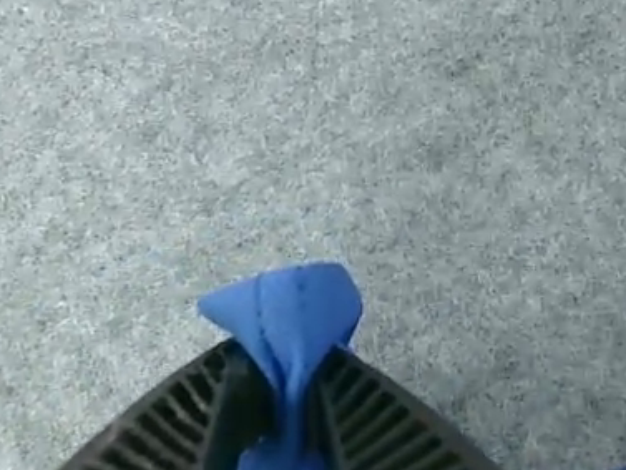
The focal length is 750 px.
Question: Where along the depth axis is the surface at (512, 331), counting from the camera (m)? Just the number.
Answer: 0.21

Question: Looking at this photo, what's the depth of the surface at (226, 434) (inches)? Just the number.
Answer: 4

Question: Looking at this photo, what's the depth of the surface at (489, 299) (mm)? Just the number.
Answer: 217

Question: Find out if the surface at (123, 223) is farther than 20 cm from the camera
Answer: yes

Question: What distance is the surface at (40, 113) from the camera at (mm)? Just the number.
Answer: 278

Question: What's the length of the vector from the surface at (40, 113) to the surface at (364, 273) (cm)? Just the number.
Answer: 14

